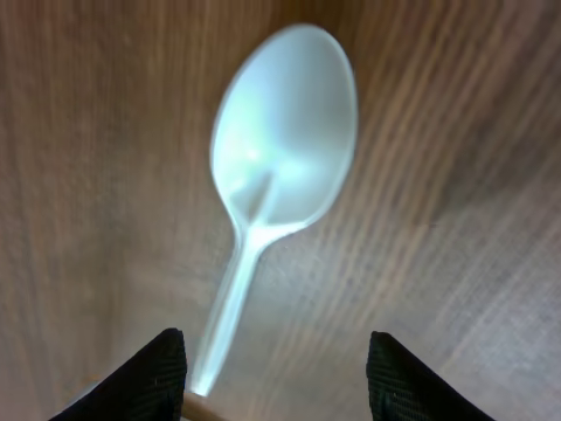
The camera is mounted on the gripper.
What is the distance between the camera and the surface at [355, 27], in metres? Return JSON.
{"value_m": 0.093}
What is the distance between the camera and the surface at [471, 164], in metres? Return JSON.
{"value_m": 0.102}
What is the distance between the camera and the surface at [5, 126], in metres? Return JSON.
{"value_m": 0.134}
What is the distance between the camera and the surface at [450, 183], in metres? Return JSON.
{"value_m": 0.106}
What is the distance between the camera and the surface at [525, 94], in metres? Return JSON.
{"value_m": 0.091}
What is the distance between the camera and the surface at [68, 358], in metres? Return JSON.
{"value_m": 0.196}
